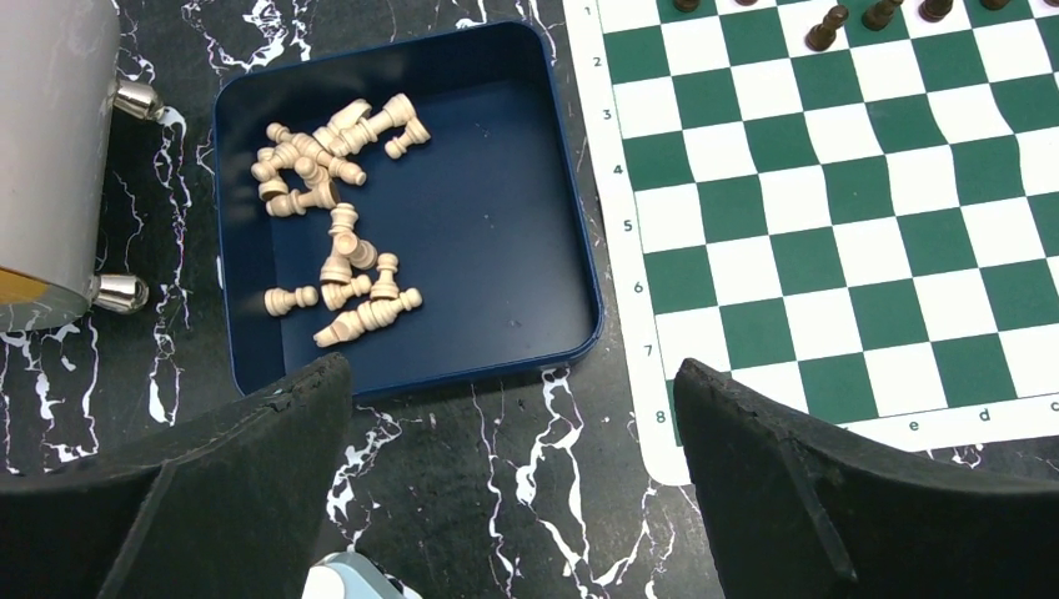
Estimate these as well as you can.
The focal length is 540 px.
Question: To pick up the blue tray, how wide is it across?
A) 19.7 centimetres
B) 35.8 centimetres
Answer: A) 19.7 centimetres

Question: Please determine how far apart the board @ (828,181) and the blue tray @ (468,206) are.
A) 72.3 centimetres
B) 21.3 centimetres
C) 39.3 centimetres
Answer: B) 21.3 centimetres

